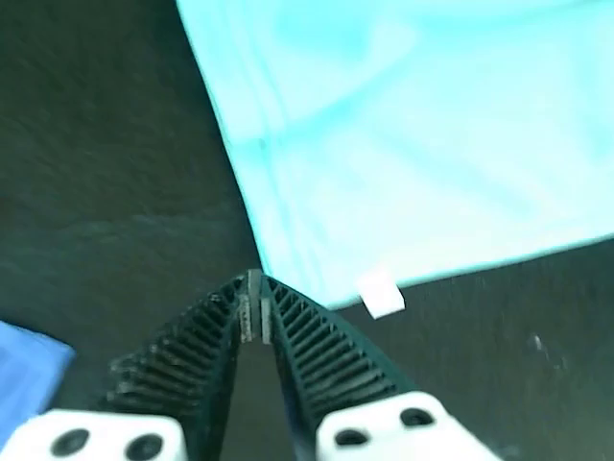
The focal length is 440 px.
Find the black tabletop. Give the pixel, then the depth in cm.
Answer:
(115, 173), 17.9 cm

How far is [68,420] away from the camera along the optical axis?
72 mm

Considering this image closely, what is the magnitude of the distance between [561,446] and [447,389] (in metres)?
0.078

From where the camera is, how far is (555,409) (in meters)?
0.222

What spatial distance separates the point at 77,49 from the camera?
16.2 cm

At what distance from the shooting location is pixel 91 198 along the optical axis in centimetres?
18.3

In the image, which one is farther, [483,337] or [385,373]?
[483,337]

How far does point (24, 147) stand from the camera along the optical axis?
0.176m

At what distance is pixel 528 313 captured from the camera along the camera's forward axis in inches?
7.98

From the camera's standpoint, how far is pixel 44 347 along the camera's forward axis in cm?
20.6

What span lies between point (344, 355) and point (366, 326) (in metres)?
0.118

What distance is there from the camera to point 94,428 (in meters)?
0.071

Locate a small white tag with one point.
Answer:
(381, 295)

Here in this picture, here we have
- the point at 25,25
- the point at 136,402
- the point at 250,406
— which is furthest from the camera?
the point at 250,406

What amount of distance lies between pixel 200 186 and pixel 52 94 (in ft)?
0.214

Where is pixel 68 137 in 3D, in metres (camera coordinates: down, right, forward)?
(-0.034, -0.090, 0.174)

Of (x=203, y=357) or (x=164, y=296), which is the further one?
(x=164, y=296)

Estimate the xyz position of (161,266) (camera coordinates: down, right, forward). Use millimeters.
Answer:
(19, -60, 194)

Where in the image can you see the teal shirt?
[413,144]

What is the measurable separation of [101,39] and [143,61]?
1.6cm
